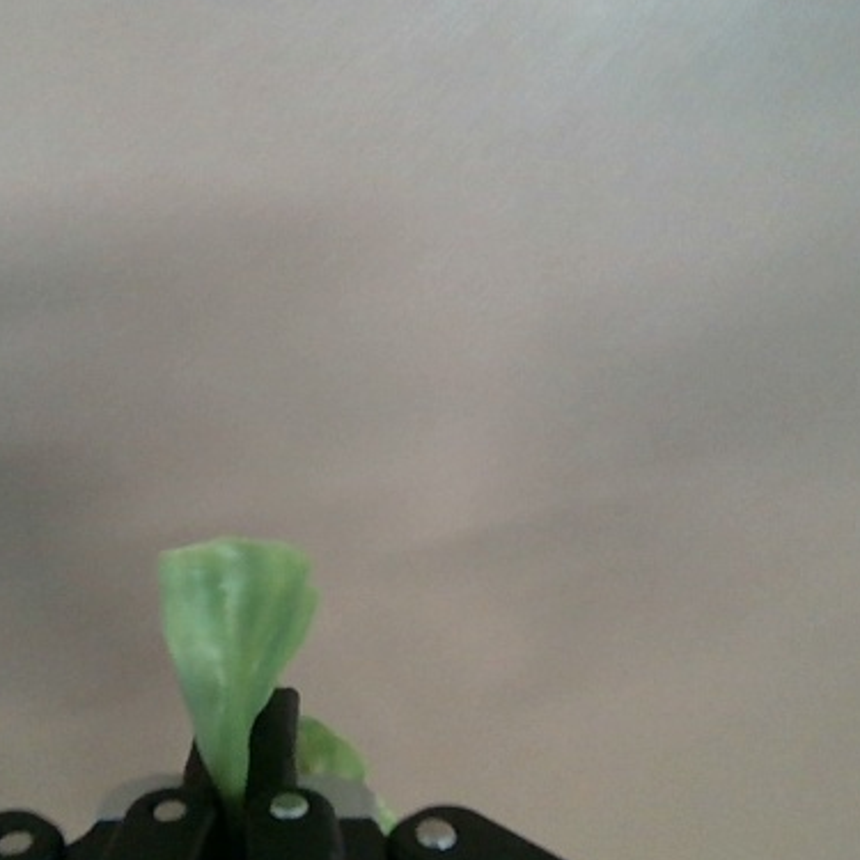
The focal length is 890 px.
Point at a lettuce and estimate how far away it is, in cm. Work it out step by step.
Pixel: (239, 645)
Endpoints: (233, 536), (249, 765)
Apparent size = sqrt((249 - 233)**2 + (765 - 536)**2) = 230 px
Actual size ~ 3.8 cm
Distance from the camera = focal length * actual size / apparent size = 890 * 3.8 / 230 = 14.7 cm
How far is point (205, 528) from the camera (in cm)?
28.7
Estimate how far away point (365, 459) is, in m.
0.281
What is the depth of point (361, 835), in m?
0.118
